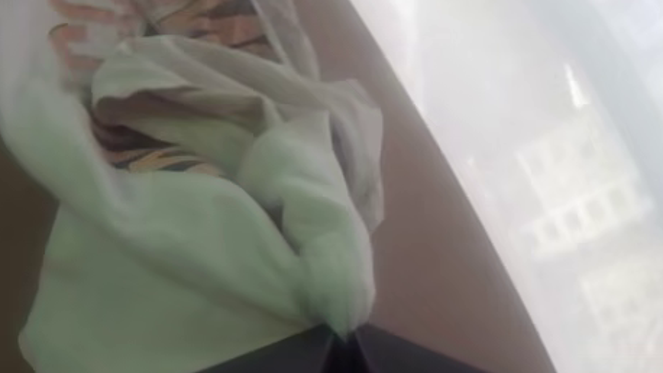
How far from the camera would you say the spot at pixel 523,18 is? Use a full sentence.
The estimated depth of the spot at pixel 523,18 from the camera is 69.2 cm.

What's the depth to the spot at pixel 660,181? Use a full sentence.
In this image, the depth of the spot at pixel 660,181 is roughly 59.8 cm.

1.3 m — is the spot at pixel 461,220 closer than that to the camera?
yes

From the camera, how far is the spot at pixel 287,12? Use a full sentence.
In this image, the depth of the spot at pixel 287,12 is roughly 49.7 cm.

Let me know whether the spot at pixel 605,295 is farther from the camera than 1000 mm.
no

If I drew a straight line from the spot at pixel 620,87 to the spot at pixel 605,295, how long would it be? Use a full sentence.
The vector from the spot at pixel 620,87 to the spot at pixel 605,295 has a length of 32.3 cm.

